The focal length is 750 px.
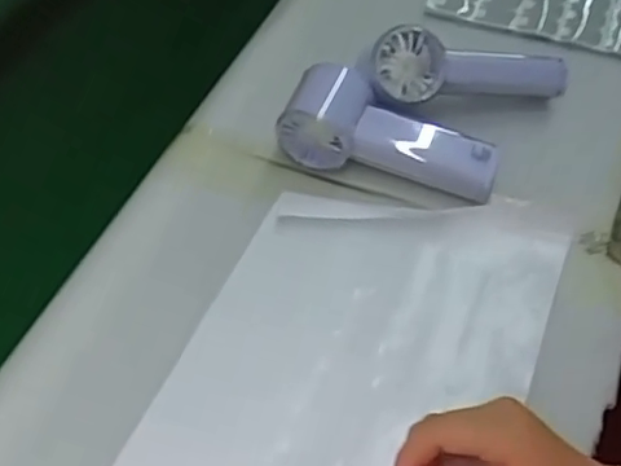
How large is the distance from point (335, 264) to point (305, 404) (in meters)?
0.093

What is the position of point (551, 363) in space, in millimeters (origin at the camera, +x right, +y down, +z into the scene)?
(142, 76, 438)

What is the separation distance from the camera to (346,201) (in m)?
0.519

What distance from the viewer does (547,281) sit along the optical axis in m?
0.470

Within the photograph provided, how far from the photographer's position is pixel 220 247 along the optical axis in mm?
551

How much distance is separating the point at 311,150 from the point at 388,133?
0.183 feet

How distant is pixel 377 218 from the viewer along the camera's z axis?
0.495 metres

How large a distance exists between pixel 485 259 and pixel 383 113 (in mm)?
129

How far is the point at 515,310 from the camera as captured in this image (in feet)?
1.521

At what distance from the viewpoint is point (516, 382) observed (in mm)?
439

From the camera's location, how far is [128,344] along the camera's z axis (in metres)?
0.538

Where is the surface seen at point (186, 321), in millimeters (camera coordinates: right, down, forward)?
(-91, 65, 556)

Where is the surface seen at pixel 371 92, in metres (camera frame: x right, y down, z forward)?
(0.043, -0.099, 0.527)

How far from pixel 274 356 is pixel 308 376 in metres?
0.023

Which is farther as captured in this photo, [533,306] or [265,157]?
[265,157]

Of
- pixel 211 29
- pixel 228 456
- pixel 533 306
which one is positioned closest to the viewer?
pixel 228 456

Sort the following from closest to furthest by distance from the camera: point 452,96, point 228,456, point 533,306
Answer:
point 228,456 < point 533,306 < point 452,96

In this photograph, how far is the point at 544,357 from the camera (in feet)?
1.442

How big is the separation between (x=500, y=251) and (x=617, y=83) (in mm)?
195

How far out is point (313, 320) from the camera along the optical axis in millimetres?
454

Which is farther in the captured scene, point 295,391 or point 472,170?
point 472,170

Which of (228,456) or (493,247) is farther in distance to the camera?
(493,247)

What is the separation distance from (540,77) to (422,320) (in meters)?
0.214
